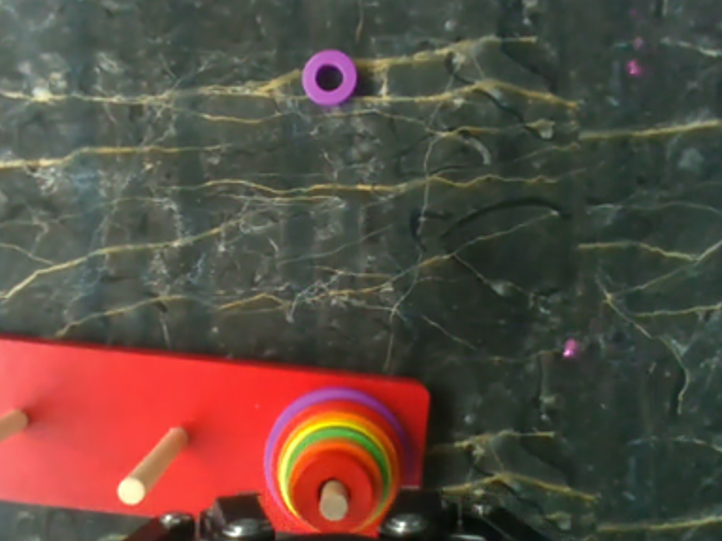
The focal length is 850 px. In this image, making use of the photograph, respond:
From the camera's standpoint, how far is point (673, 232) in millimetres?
315

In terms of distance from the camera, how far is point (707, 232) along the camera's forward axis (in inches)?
12.40

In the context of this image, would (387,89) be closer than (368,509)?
No

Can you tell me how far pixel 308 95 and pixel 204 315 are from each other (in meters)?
0.090

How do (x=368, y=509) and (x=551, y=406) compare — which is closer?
(x=368, y=509)

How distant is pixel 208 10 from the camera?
0.311 meters

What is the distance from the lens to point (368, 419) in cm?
28.8

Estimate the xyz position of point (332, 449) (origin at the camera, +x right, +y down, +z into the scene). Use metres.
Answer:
(-0.009, 0.056, 0.267)

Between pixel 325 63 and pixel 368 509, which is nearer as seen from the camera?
pixel 368 509

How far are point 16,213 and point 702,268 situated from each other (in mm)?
254

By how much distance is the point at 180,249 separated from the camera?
0.315 meters

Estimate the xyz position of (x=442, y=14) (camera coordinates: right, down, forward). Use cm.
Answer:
(2.9, -9.3, 31.1)

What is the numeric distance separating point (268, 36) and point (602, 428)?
0.190 m

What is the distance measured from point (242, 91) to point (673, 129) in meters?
0.158

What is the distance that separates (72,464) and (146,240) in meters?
0.085

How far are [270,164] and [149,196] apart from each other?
46 mm

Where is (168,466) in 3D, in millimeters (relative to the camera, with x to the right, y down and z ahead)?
(-70, 71, 308)

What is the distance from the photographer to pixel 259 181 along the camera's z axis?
1.031 feet

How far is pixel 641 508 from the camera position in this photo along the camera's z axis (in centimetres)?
32.1

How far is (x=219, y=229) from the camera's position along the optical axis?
315mm

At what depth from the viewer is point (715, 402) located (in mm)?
319
